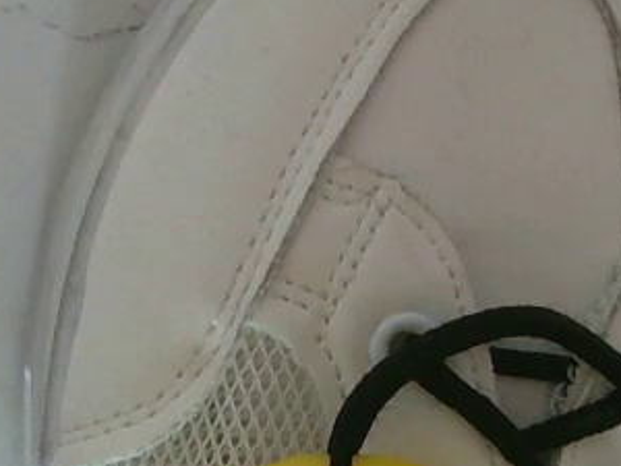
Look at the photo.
depth of the spot at pixel (108, 108)
a. 19 cm
b. 12 cm
c. 7 cm
b

what's the real distance the spot at pixel (108, 108) to the spot at pixel (294, 332)
a. 5 cm
b. 2 cm
a

Depth reading at the spot at pixel (73, 30)?
a. 60 cm
b. 27 cm
c. 13 cm
c

Depth to the spot at pixel (189, 444), please.
a. 10 cm
b. 19 cm
a

The spot at pixel (27, 450) nearer to the lens than the spot at pixel (294, 332)?
a. No
b. Yes
a

How far does the camera sit from the spot at pixel (284, 23)?
a. 22 cm
b. 34 cm
c. 10 cm
d. 15 cm
c

